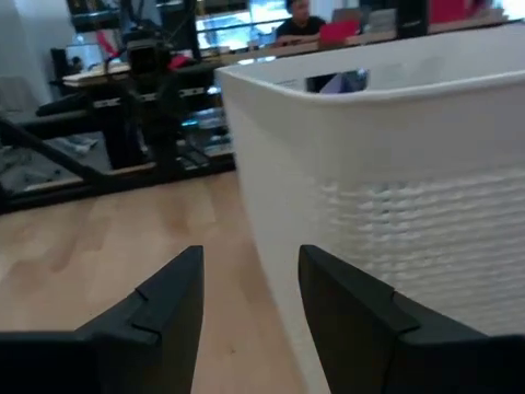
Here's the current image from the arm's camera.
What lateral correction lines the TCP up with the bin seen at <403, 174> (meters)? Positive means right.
+0.04

